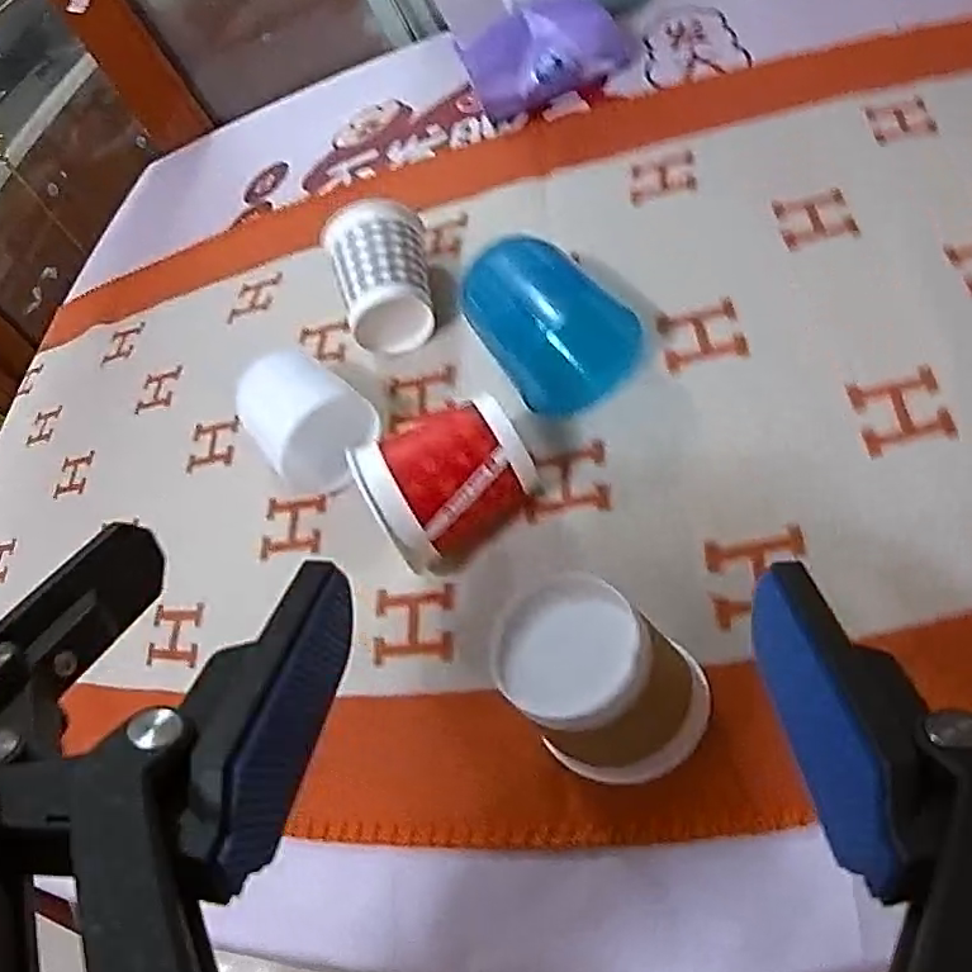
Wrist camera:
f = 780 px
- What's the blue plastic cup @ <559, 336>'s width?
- 66 mm
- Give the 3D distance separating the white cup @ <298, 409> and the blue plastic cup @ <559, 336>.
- 153 mm
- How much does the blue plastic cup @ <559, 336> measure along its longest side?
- 107 mm
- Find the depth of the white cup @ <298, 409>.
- 416 mm
